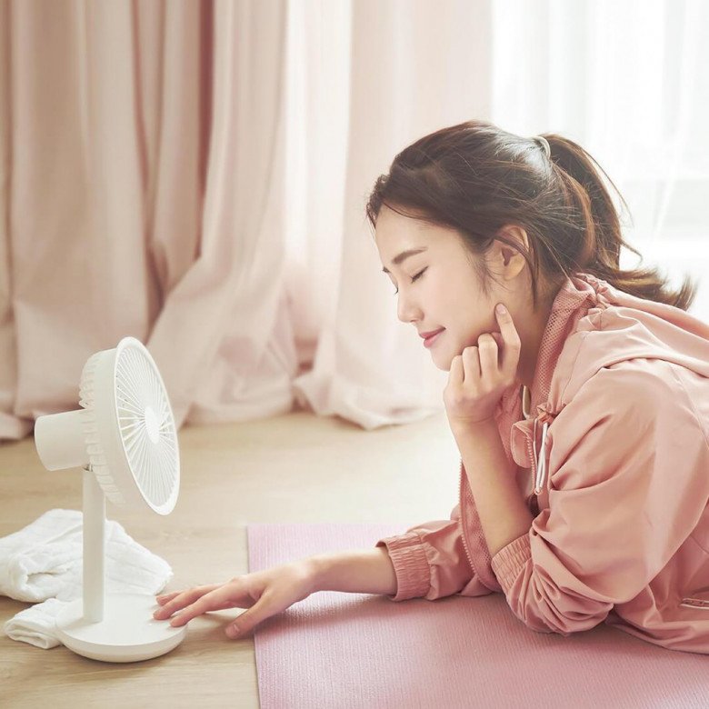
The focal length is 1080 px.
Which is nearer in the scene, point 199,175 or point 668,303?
point 668,303

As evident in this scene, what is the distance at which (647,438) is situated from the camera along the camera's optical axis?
4.48 ft

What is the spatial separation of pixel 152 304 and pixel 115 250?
0.21 meters

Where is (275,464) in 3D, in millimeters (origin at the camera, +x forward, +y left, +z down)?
(2443, 178, 249)

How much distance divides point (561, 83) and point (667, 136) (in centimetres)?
33

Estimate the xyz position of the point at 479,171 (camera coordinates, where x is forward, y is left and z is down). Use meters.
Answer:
(1.53, -0.18, -0.26)

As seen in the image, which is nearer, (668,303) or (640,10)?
(668,303)

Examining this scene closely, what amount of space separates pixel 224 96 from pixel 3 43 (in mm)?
578

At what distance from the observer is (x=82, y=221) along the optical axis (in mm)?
2850

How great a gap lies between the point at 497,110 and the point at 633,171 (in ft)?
1.35

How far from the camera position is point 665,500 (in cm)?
137

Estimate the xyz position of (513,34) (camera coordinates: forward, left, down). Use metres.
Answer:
(2.90, -0.42, -0.86)

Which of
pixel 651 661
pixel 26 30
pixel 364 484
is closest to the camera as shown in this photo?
pixel 651 661

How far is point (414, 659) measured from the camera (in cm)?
149

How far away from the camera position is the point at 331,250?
3.05 meters

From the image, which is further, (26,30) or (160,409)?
(26,30)

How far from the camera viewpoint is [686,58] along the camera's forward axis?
289cm

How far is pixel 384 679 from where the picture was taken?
144cm

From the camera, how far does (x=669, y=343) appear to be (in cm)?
150

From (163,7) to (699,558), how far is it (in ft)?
6.69

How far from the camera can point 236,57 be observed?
2.81 m

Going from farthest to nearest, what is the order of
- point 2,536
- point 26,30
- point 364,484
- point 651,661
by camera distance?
1. point 26,30
2. point 364,484
3. point 2,536
4. point 651,661

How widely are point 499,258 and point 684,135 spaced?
159 centimetres
